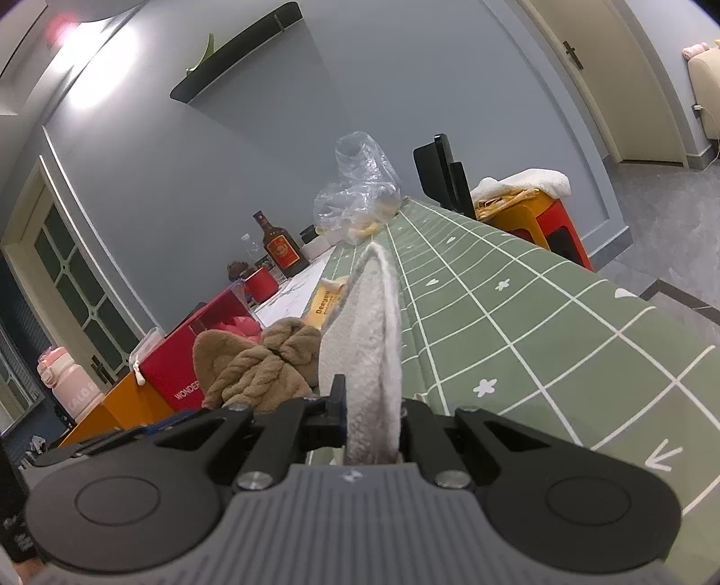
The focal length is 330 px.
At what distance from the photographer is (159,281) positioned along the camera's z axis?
4.325 feet

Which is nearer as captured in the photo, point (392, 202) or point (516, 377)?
point (516, 377)

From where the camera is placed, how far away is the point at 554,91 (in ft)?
3.27

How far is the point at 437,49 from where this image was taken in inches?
38.52

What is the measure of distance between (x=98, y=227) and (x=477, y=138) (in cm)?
170.8

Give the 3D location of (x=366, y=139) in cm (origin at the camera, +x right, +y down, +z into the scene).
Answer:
(4.0, -54.8, 103.7)

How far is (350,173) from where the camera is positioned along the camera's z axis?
1004mm

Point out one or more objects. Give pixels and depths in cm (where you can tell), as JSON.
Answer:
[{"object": "table", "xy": [518, 324], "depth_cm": 18.8}, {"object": "pale cloth", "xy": [367, 347]}]

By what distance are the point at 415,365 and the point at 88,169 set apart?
1.73m

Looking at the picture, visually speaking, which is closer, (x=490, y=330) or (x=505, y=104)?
(x=490, y=330)

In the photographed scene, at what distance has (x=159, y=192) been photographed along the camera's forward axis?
3.883ft

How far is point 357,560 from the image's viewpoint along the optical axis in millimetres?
40

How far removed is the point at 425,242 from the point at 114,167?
1.45 metres

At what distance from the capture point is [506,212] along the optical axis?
891mm

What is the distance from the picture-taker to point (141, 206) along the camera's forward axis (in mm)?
1203

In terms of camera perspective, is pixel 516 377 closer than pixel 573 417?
No

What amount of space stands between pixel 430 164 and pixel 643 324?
789mm

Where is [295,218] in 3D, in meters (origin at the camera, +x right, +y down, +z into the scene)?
(-0.219, -0.316, 1.220)
